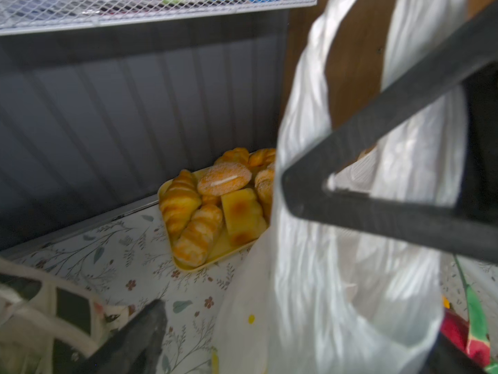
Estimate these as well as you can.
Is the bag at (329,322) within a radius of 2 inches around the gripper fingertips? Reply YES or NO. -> YES.
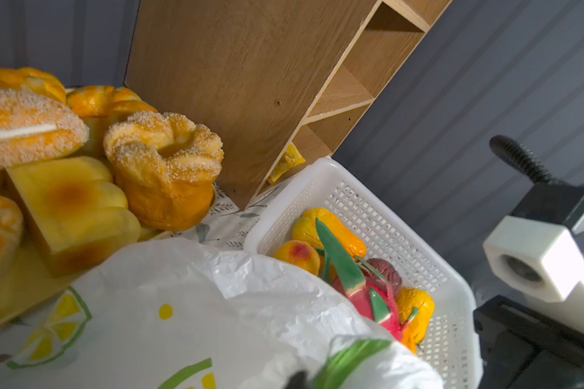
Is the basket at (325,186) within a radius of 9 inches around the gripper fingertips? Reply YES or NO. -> NO.
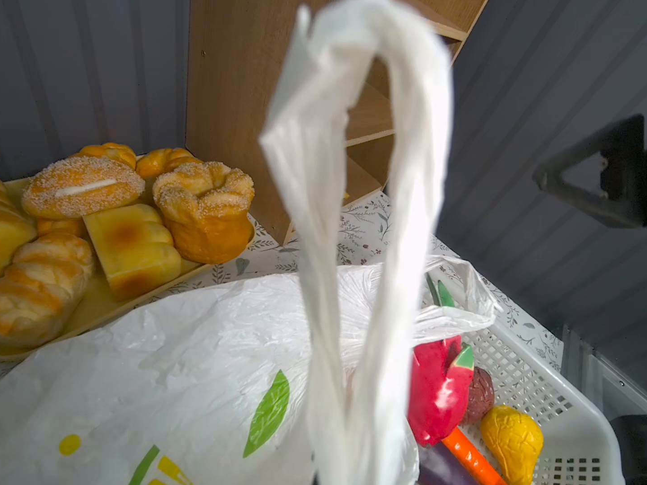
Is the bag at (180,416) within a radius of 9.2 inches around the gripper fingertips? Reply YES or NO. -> YES.
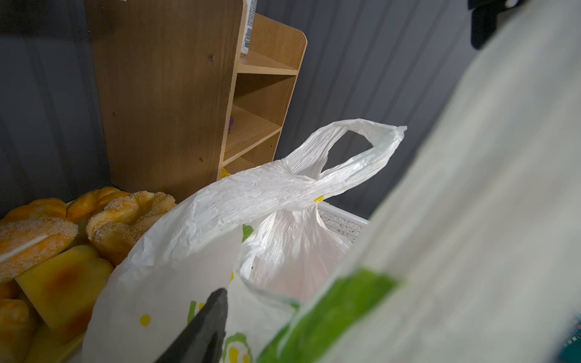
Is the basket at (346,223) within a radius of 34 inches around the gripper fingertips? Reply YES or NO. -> YES.
